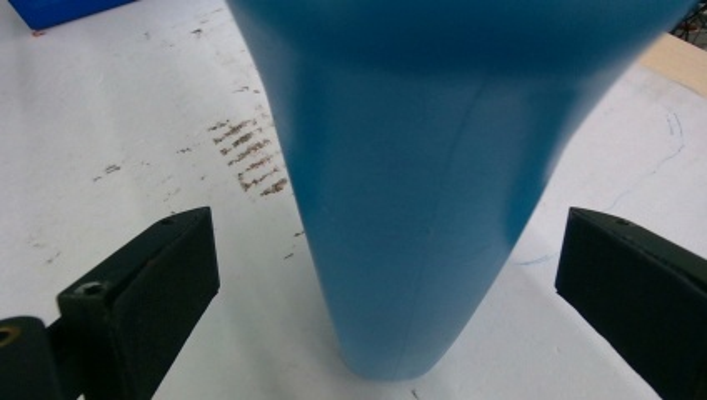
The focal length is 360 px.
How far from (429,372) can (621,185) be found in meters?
0.152

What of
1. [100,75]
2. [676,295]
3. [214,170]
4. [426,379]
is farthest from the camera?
[100,75]

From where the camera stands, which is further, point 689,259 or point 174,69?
point 174,69

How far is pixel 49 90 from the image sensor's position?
26.2 cm

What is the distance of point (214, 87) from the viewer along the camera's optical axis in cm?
25.8

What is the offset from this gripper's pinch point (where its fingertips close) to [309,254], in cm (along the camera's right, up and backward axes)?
(-3.1, -2.1, -7.3)

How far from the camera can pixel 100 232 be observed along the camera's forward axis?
0.642 feet

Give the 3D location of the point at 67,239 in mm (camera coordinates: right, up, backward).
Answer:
(-154, -22, -194)

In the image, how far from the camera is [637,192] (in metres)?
0.201

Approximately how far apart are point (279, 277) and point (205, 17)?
0.824 feet

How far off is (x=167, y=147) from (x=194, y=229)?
0.172m

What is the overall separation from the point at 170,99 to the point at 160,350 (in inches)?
8.98

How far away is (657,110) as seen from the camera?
0.235 m

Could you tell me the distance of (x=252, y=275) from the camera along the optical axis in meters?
0.180

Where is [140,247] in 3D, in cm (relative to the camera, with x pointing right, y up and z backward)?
(-4.2, -1.0, -7.2)

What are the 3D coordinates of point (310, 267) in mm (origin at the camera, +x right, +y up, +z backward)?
(-21, -34, -182)

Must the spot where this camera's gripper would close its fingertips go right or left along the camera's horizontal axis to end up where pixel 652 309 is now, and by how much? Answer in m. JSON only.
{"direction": "right", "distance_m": 0.048}

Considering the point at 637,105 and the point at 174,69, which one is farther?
the point at 174,69

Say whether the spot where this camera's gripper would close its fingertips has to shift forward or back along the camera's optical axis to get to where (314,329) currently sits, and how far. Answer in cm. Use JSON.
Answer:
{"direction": "forward", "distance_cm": 5.3}

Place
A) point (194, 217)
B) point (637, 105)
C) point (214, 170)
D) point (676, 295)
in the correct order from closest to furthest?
point (676, 295) < point (194, 217) < point (214, 170) < point (637, 105)

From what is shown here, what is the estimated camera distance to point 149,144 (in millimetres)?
230

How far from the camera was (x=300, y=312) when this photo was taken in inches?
6.66

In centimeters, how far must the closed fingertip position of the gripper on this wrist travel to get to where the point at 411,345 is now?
4.1

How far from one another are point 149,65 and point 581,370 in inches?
13.02

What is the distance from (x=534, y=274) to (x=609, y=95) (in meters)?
0.152

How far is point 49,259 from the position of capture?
0.188 metres

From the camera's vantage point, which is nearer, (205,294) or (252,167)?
(205,294)
